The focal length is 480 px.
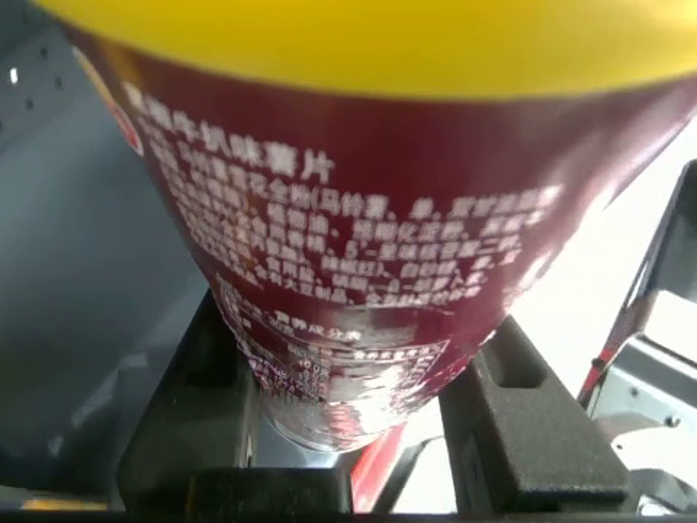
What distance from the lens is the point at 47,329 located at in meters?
0.23

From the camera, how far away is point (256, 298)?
0.194ft

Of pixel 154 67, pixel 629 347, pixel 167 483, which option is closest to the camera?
pixel 154 67

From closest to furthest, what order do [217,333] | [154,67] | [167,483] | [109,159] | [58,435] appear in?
[154,67]
[167,483]
[217,333]
[58,435]
[109,159]

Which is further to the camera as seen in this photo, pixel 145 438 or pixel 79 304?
pixel 79 304

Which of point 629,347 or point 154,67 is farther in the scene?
point 629,347

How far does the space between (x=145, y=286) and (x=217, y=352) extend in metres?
0.18

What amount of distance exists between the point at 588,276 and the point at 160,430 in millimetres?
498

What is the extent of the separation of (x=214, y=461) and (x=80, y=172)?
0.869 feet

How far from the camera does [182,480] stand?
0.07 meters

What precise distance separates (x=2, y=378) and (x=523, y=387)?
9.19 inches

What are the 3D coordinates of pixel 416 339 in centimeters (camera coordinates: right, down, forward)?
(0.9, 1.0, 6.3)

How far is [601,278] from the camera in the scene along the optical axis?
498 mm

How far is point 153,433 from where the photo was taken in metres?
0.07

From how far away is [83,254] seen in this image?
250 mm

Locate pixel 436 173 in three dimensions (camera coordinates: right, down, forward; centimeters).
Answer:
(0.7, -0.7, 3.9)

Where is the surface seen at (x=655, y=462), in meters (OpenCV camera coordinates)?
(0.237, 0.156, 0.387)

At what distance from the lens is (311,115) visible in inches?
1.41

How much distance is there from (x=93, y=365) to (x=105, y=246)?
0.227ft

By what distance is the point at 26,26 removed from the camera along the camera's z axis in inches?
10.56

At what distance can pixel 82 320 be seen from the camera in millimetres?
232

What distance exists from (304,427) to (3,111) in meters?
0.30

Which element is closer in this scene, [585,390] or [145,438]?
[145,438]
